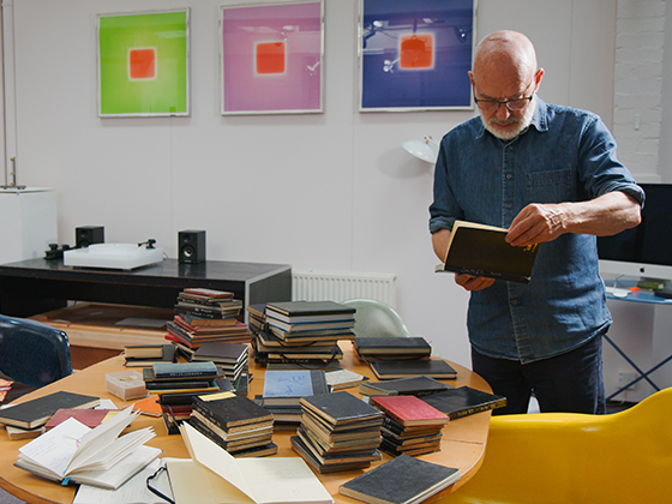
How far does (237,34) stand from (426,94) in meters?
1.26

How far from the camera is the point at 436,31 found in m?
3.51

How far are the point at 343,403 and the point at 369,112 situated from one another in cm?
268

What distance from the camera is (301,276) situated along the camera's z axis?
381 centimetres

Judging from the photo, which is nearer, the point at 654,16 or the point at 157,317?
the point at 654,16

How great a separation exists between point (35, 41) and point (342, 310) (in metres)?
3.58

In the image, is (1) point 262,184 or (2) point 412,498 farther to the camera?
(1) point 262,184

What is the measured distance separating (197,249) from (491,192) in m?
2.31

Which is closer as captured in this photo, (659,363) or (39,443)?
(39,443)

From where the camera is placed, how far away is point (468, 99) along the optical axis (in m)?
3.51

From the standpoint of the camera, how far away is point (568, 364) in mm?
1769

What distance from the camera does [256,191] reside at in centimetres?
393

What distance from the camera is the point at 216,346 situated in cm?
177

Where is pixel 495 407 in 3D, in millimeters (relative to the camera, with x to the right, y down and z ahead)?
(414, 405, 1569)

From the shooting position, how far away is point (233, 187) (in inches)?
156

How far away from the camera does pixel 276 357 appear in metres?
1.87

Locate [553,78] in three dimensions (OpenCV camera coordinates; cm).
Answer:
(124, -99, 342)

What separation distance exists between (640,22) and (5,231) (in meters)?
3.90

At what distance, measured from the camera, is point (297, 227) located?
3880 millimetres

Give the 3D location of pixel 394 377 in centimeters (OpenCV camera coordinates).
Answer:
(17, 37, 177)

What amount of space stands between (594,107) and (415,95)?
1.01 m

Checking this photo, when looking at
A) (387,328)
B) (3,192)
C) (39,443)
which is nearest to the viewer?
(39,443)

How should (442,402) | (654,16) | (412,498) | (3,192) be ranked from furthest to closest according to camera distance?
(3,192) > (654,16) > (442,402) > (412,498)
